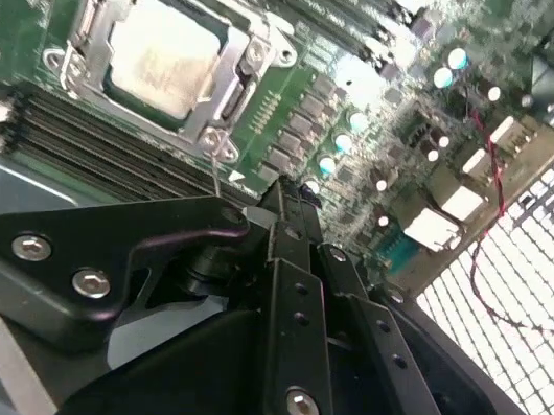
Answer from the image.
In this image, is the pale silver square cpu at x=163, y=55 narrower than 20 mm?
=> no
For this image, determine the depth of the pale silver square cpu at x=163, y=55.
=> 183 mm
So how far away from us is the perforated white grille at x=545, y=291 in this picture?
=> 151 mm
